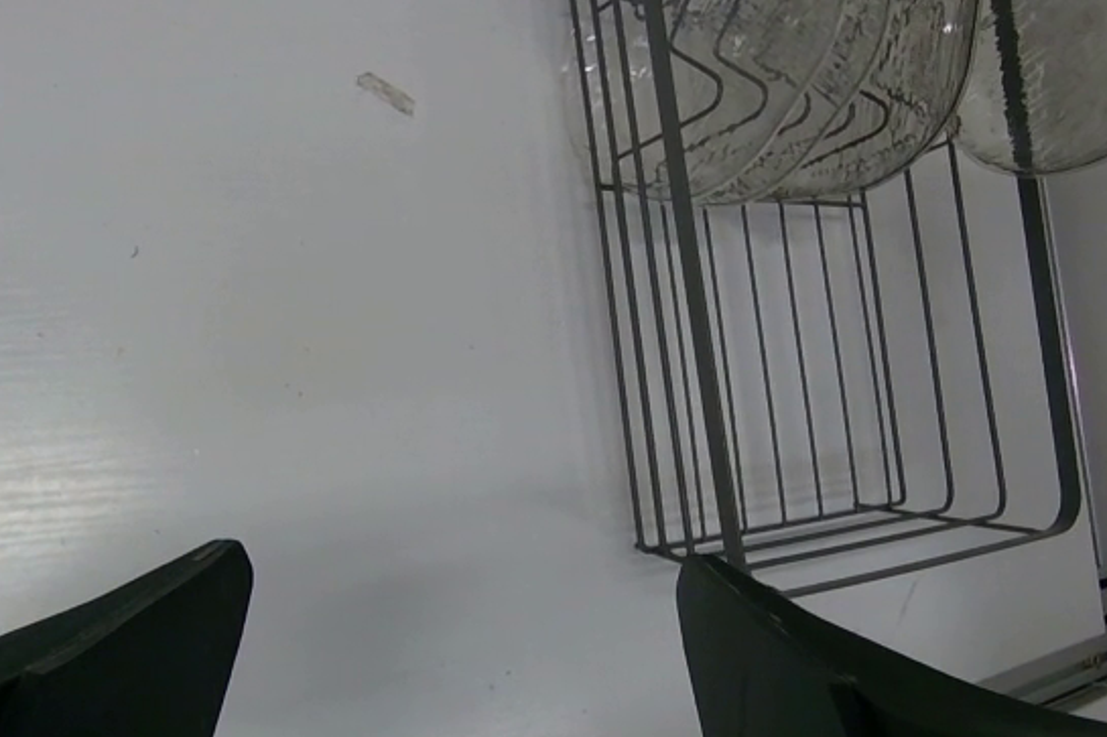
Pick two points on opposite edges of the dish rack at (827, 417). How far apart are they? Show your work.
Physical span ≈ 25.0 cm
Edge pixels: (608, 297), (1050, 242)
Apparent span = √((1050 − 608)² + (297 − 242)²) = 445 px
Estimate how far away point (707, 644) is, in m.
0.129
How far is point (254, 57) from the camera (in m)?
0.362
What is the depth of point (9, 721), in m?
0.078
